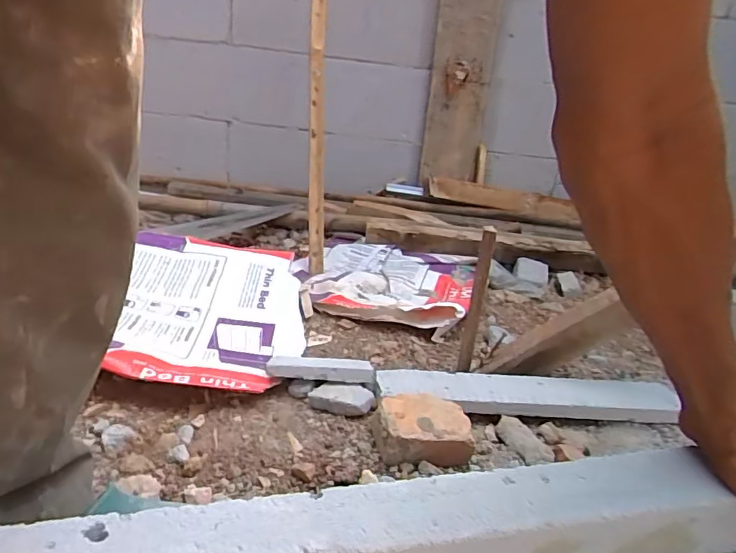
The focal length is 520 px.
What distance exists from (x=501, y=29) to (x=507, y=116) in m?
0.23

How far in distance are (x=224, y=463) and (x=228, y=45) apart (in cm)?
124.1

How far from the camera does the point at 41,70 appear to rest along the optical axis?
0.28 meters

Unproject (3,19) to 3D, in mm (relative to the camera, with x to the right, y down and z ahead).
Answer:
(-181, -128, 263)

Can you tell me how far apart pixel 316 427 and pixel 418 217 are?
0.82 metres

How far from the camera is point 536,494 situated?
1.144 ft

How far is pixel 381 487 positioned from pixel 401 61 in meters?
1.34

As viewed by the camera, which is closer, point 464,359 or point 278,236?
point 464,359

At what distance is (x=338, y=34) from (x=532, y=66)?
1.752ft

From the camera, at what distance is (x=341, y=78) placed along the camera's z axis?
1.55m

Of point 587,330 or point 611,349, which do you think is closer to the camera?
point 587,330

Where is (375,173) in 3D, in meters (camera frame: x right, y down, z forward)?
(0.021, -0.302, 1.525)

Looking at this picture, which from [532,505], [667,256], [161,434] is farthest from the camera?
[161,434]

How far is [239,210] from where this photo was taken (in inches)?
51.98

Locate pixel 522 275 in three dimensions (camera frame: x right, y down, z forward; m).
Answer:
(0.345, -0.001, 1.158)

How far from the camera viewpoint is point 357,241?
127.5 centimetres

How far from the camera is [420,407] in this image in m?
0.60

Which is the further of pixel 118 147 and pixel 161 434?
pixel 161 434

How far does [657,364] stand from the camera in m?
0.79

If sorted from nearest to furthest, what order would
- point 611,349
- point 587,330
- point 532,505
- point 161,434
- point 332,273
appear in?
point 532,505 < point 161,434 < point 587,330 < point 611,349 < point 332,273

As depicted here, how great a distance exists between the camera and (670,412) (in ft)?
2.14

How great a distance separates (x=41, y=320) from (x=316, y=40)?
3.083ft

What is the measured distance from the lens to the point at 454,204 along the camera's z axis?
1464 millimetres
